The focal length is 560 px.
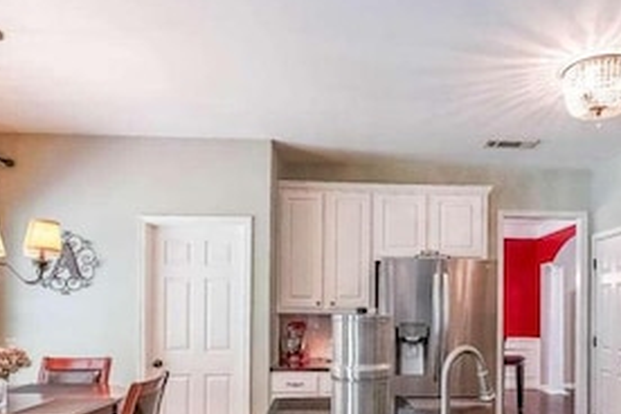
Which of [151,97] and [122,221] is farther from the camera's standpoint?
[122,221]

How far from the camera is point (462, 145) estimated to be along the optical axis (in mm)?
4475

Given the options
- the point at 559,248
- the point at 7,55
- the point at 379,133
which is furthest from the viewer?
the point at 559,248

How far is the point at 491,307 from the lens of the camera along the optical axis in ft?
14.5

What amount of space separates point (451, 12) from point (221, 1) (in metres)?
0.97

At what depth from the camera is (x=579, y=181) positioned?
499cm

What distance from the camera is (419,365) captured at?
4268mm

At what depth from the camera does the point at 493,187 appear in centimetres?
491

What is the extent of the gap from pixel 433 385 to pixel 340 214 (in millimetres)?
1628

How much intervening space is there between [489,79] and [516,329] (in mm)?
6296

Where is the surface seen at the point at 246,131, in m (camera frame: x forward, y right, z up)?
(4.43, -0.43, 0.51)

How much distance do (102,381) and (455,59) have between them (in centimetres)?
281

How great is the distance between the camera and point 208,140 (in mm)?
4643

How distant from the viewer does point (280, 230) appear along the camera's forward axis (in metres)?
4.84

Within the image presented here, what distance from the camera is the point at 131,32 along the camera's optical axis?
2999 mm

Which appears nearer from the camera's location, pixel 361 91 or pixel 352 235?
pixel 361 91

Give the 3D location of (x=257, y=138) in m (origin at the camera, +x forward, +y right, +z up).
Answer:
(4.57, -0.36, 0.48)

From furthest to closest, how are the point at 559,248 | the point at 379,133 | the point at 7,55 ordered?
the point at 559,248 > the point at 379,133 > the point at 7,55

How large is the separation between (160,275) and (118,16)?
224 cm

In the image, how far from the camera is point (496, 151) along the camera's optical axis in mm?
4614

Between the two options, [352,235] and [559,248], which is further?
[559,248]

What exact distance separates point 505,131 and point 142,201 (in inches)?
110

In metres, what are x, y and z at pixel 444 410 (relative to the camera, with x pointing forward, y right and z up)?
(1.38, 0.35, -0.54)
